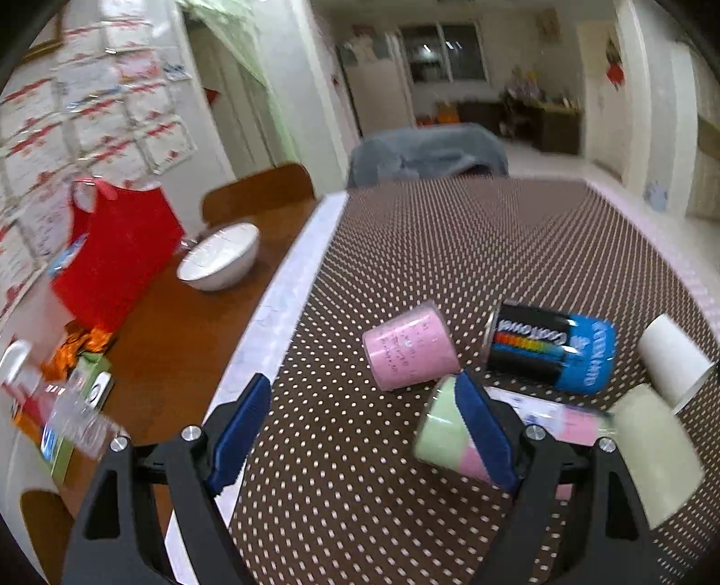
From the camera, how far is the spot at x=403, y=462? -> 18.6 cm
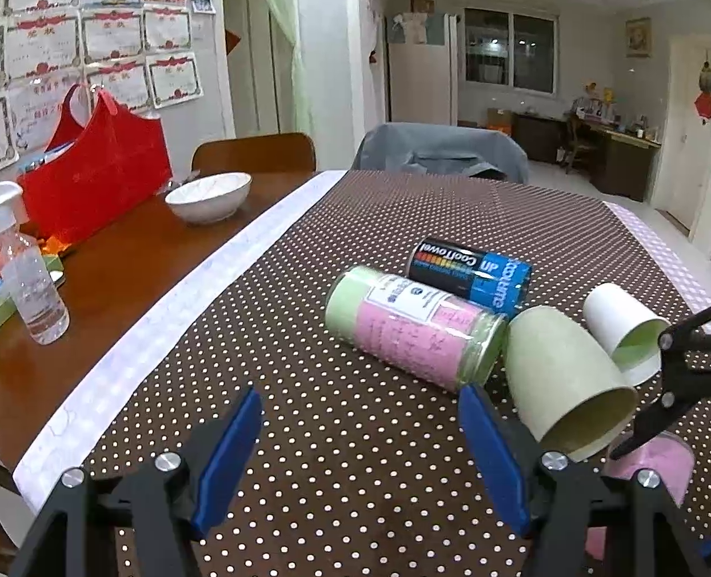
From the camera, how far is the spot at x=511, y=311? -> 27.1 cm
